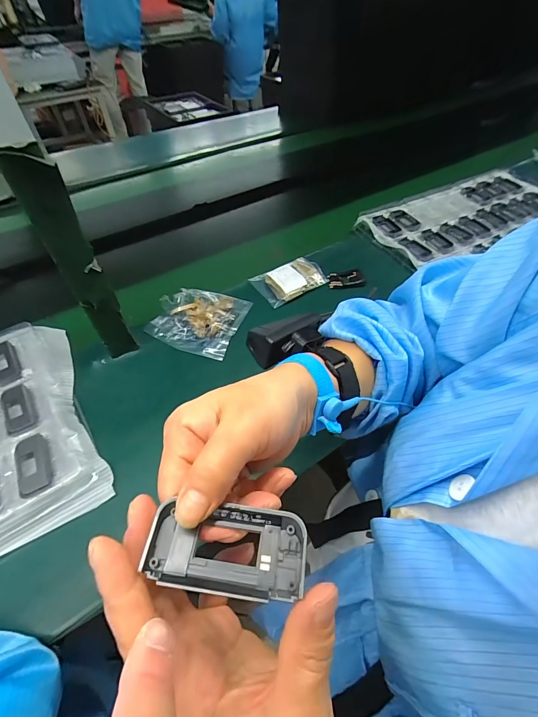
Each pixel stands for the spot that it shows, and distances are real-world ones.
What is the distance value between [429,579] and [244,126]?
1445mm

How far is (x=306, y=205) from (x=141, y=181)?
50.2 cm

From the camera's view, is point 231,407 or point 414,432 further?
point 414,432

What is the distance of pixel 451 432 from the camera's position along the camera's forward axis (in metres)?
0.249

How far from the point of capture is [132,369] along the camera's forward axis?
526mm

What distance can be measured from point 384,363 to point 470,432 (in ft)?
0.260

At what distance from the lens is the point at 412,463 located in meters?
0.267

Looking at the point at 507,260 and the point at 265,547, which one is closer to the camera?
the point at 265,547

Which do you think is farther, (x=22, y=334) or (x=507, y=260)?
(x=22, y=334)

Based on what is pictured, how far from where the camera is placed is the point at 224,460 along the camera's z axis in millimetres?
165

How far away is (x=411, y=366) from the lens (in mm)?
288

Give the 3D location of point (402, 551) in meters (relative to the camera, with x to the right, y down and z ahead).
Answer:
(0.094, 0.136, 0.236)

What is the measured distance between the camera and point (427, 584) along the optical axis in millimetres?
209

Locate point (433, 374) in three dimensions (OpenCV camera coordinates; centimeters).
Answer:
(15.0, 1.5, 30.8)

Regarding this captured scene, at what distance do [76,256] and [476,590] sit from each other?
0.483 m

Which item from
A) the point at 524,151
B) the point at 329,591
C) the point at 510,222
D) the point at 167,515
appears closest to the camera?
the point at 329,591

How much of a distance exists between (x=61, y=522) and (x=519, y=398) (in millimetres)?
466

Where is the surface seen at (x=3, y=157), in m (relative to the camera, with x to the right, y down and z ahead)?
(-0.246, -0.186, 0.311)

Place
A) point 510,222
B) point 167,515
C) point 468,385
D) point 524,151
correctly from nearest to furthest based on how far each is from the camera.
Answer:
point 167,515
point 468,385
point 510,222
point 524,151

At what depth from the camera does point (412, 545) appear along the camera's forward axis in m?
0.234

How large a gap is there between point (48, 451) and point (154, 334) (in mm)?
223

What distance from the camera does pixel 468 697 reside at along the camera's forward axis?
18.2 centimetres

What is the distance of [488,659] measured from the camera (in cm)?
17.9
